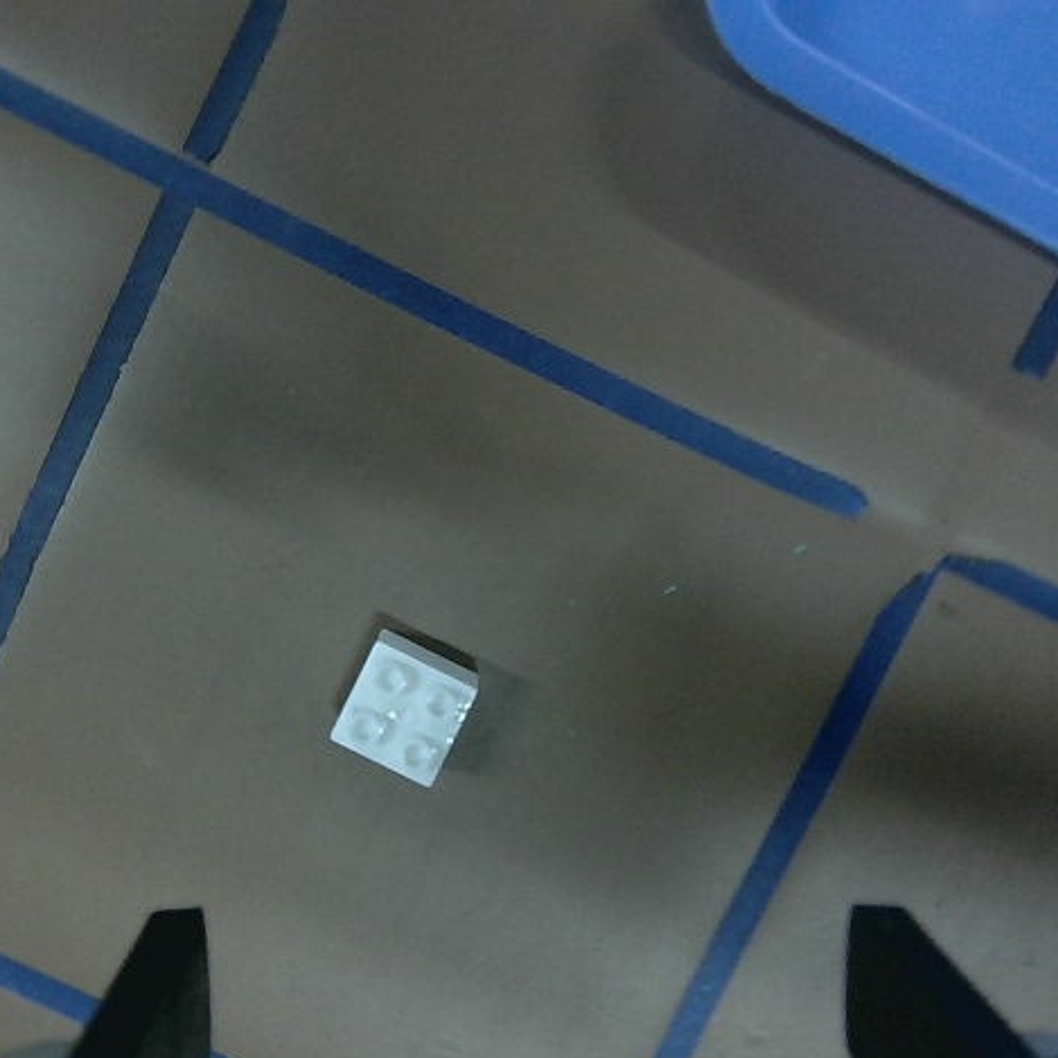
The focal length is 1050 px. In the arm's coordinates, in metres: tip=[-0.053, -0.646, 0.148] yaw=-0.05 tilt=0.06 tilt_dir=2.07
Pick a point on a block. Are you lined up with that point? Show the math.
Block: at (411, 698)
Going straight down, the gripper lands at: (511, 706)
Error right in the image ≈ -0.027 m
Error up in the image ≈ 0.007 m
Image right, in the arm's axes = (cos(yaw), sin(yaw)) = (cos(-0.05), sin(-0.05)) = (0.999, -0.050)
Image up, in the arm's axes = (-sin(yaw), cos(yaw)) = (0.050, 0.999)
Move = error right · image right + error up · image up = -0.027 · (0.999, -0.050) + 0.007 · (0.050, 0.999) = (-0.027, 0.008) m
Target = tip + move = (-0.053, -0.646) + (-0.027, 0.008) = (-0.080, -0.638) m
Length of the move = √((-0.027)² + 0.008²) = 0.028 m
Lined up (within 0.02 m)? 0.028 ≥ 0.02, so no
